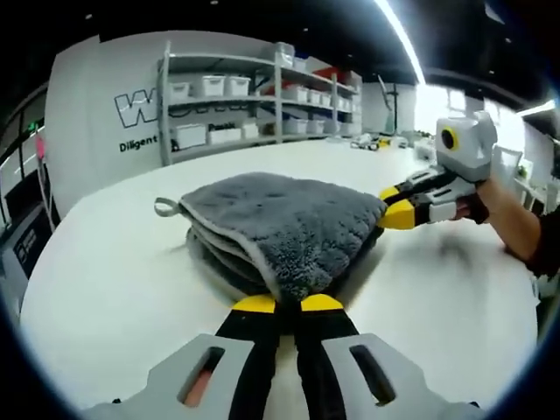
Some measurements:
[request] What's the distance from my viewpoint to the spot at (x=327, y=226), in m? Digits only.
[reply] 0.13
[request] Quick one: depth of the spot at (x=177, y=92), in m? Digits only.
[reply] 1.47
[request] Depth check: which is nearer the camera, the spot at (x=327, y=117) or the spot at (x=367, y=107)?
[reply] spot at (x=327, y=117)
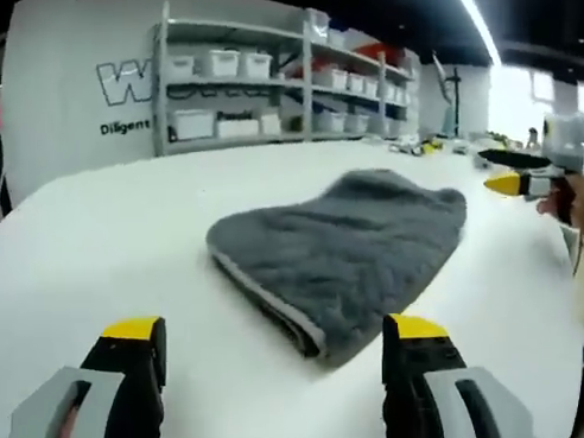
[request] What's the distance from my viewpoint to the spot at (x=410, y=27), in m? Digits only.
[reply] 3.15
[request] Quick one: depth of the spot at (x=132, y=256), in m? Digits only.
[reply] 0.23
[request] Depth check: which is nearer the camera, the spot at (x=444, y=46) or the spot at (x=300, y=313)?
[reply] spot at (x=300, y=313)
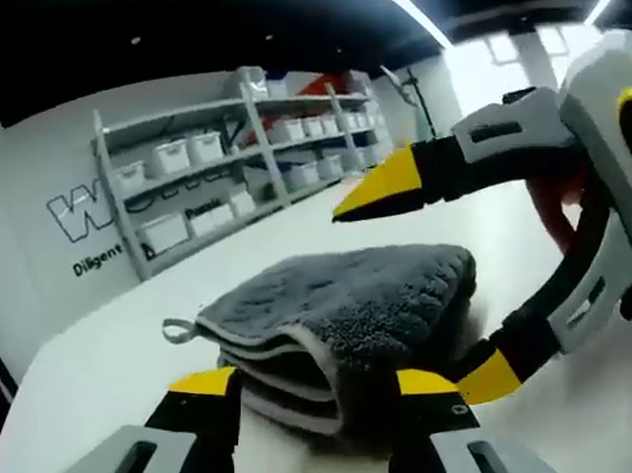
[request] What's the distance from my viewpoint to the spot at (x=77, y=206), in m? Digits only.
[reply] 1.75
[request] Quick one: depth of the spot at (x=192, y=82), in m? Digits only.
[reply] 2.70
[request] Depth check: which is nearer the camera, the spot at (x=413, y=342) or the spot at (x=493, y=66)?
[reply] spot at (x=413, y=342)
